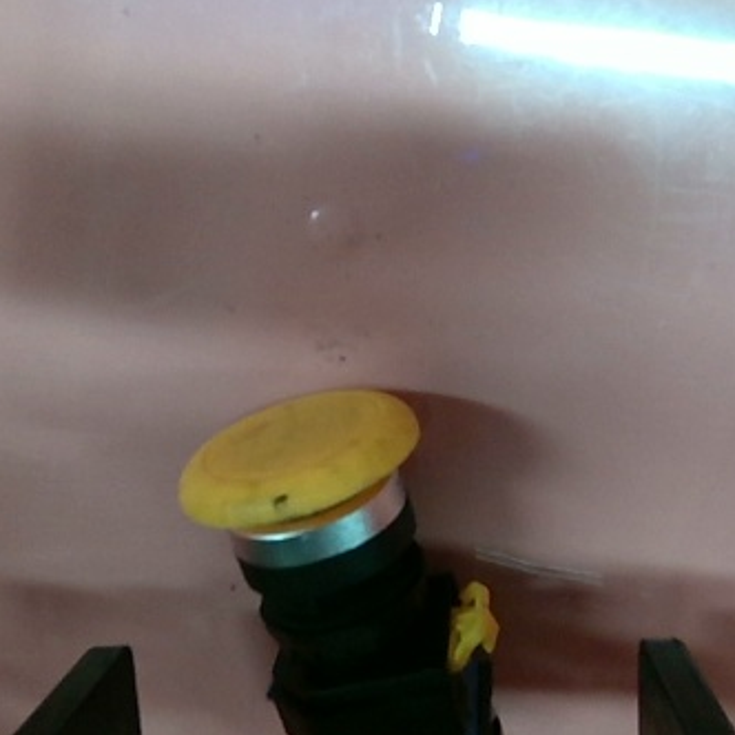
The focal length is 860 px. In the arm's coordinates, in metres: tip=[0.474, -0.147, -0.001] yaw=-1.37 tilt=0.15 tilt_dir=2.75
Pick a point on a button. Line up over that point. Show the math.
Button: pixel (344, 618)
Where the gripper would land: (391, 687)
Offset right in the picture ~ -0.003 m
Offset up in the picture ~ 0.029 m
Picture right, in the arm's axes = (cos(yaw), sin(yaw)) = (cos(-1.37), sin(-1.37)) = (0.199, -0.980)
Picture up, in the arm's axes = (-sin(yaw), cos(yaw)) = (0.980, 0.199)
Move = offset right * picture right + offset up * picture up = -0.003 * (0.199, -0.980) + 0.029 * (0.980, 0.199) = (0.028, 0.009) m
Goal = tip + move = (0.474, -0.147) + (0.028, 0.009) = (0.502, -0.138) m
Length of the move = sqrt(0.028**2 + 0.009**2) = 0.029 m
Lined up before the move (within 0.02 m)? 0.029 >= 0.02, so no
